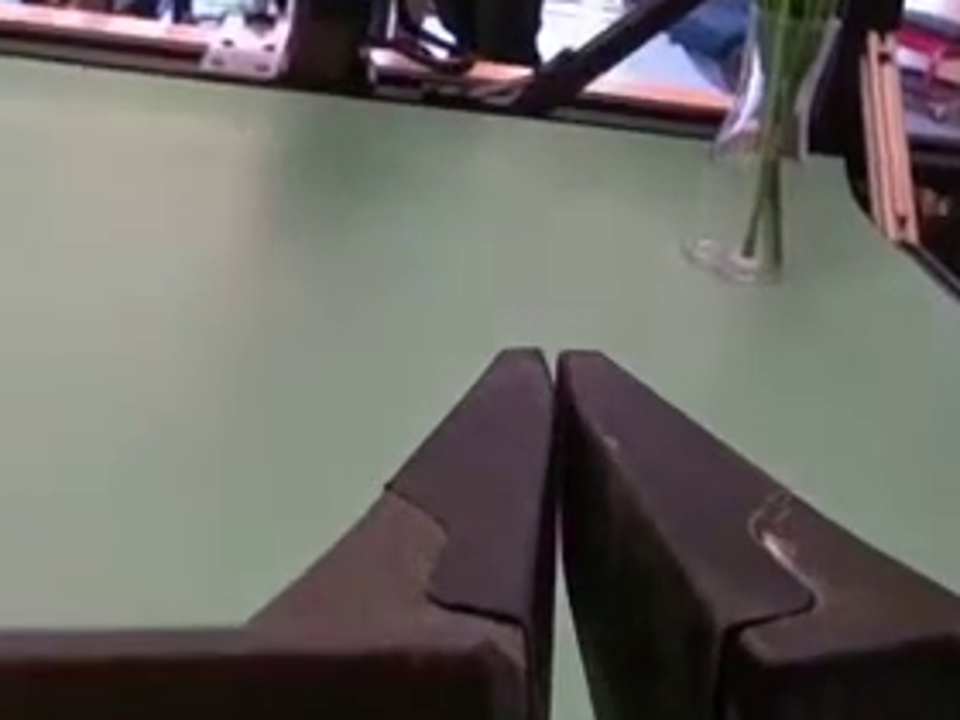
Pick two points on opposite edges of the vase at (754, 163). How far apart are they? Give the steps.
Physical size ≈ 14.0 cm
Endpoints: (734, 277), (781, 18)
Apparent size = √((781 - 734)² + (277 - 18)²) = 263 px
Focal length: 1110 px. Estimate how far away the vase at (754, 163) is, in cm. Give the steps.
Depth = focal length · physical size / apparent size = 1110 · 14.0 / 263 = 59.1 cm
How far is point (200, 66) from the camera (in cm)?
75.1
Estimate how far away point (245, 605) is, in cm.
33.2
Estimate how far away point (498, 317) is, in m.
0.517
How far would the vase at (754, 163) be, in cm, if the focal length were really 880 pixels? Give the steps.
Depth = focal length · physical size / apparent size = 880 · 14.0 / 263 = 46.8 cm
